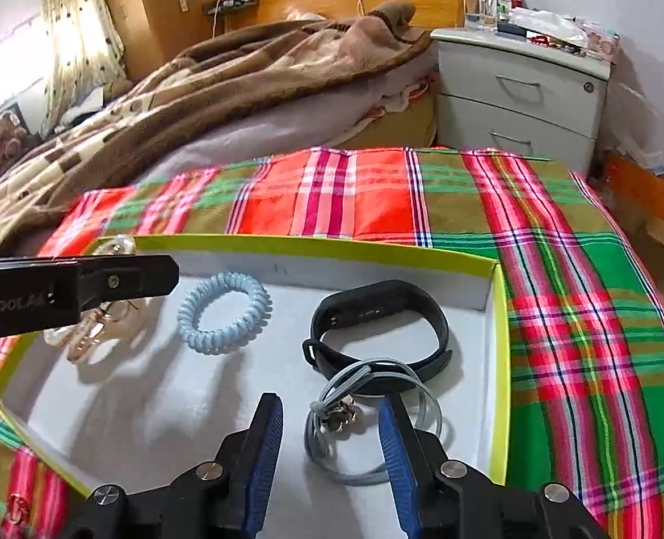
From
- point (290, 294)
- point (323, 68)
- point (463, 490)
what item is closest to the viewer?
point (463, 490)

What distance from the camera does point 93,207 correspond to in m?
0.332

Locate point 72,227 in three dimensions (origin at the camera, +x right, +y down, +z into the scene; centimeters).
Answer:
(-29.7, -6.0, 32.1)

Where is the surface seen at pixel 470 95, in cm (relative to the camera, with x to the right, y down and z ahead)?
(31.4, -41.1, 69.2)

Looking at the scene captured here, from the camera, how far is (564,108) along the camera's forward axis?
1.799 ft

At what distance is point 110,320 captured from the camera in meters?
0.179

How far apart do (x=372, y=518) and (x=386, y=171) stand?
0.789 feet

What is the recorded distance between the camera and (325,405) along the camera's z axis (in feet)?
0.417

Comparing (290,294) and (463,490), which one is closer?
(463,490)

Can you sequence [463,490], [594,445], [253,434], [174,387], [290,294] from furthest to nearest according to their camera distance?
1. [290,294]
2. [174,387]
3. [594,445]
4. [253,434]
5. [463,490]

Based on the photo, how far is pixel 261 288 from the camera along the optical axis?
195mm

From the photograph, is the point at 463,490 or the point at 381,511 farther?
the point at 381,511

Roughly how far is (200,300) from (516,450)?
0.185 meters

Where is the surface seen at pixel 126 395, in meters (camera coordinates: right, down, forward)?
(-0.113, 0.065, 0.158)

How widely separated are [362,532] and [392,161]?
26.3 cm

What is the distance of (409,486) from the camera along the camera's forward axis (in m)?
0.068

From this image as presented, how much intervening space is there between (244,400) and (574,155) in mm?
782

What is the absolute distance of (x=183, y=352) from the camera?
0.574ft

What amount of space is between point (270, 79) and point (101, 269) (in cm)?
58.5

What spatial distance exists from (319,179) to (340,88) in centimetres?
41.2

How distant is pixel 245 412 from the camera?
0.145m

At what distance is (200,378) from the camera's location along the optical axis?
161 mm

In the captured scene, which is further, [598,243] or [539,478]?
[598,243]
